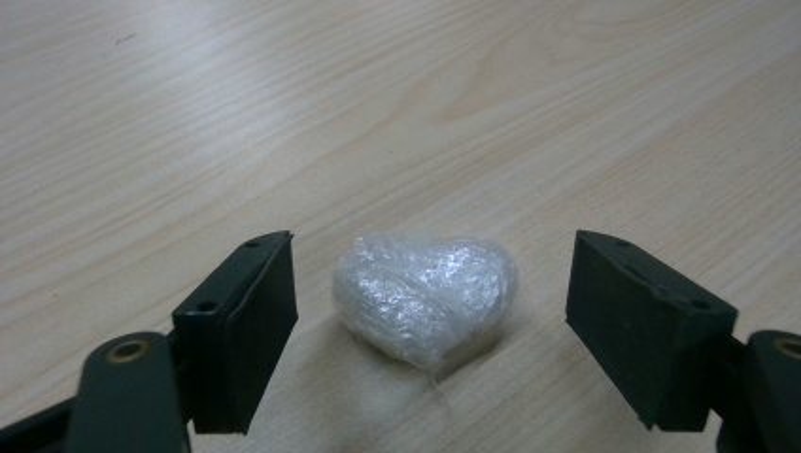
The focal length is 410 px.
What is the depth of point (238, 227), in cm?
14.1
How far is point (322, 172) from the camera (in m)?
0.15
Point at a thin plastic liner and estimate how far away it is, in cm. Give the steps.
Location: (424, 291)
Edge pixels: (334, 298), (504, 306)
Size in the image = sqrt((504 - 334)^2 + (306 - 298)^2) = 170 px
Physical size: about 4.3 cm
Distance = focal length * physical size / size in the image = 410 * 4.3 / 170 = 10.4 cm
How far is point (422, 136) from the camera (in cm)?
15.8
